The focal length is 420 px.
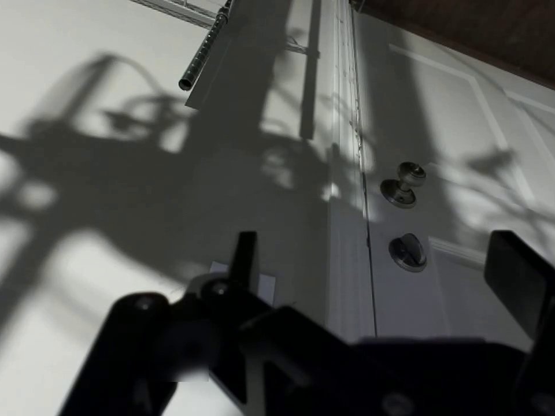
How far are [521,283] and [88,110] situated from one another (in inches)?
25.63

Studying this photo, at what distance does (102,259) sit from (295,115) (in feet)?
1.567

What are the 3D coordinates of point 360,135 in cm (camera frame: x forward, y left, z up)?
(85.0, -16.8, 14.7)

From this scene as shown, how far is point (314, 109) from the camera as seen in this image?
86.4 cm

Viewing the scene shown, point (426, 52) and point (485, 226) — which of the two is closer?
point (485, 226)

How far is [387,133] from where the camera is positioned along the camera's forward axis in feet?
2.907

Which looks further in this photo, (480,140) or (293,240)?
(480,140)

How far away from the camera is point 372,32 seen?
4.212ft

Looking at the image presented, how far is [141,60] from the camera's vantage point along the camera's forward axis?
2.586 feet

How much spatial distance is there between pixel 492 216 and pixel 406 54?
0.660m

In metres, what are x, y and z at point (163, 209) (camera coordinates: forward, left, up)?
(0.559, 0.147, -0.002)

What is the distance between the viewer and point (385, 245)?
0.643 m

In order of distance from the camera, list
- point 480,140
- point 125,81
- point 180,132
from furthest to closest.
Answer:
point 480,140 > point 125,81 > point 180,132

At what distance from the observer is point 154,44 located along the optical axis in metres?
0.836

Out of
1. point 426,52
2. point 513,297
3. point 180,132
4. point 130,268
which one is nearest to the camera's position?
point 513,297

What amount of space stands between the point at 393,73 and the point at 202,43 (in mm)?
542

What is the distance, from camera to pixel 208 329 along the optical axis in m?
0.113

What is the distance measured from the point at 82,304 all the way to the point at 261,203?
27.3 centimetres

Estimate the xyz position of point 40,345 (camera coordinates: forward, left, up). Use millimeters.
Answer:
(403, 219, -127)

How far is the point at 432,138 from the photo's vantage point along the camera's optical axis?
93.6cm

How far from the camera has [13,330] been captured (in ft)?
1.330

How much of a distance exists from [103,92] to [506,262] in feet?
2.241

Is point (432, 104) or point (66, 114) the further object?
point (432, 104)
